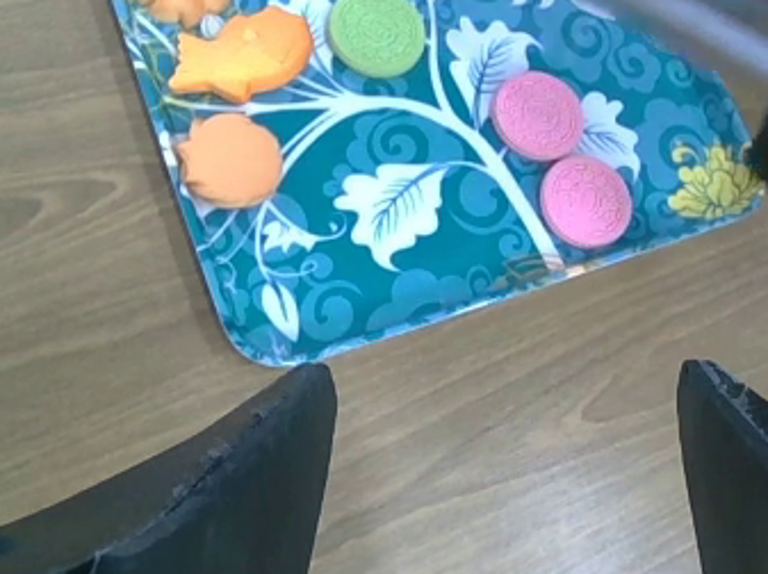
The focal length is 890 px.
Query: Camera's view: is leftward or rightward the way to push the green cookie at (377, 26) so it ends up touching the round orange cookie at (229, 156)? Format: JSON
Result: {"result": "leftward"}
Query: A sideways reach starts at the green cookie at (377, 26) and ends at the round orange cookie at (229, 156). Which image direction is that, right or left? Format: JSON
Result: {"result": "left"}
